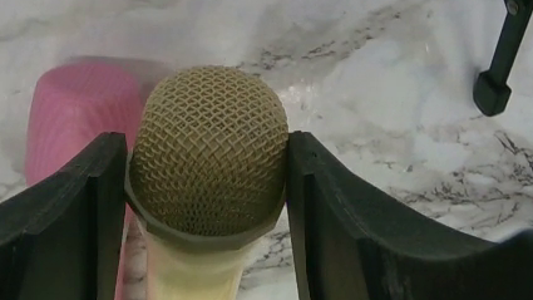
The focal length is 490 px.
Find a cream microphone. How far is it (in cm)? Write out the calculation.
Position in the image: (205, 183)
Edges: (140, 219), (271, 227)
Size in the image = √((271 − 140)² + (227 − 219)²) = 131 px
Real size ≈ 3.5 cm
Depth = focal length × real size ÷ size in the image = 490 × 3.5 ÷ 131 = 13.1 cm
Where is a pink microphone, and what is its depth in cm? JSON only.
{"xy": [84, 98], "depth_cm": 16.8}
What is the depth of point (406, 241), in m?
0.067
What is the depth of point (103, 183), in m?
0.106
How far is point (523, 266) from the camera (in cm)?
3.3
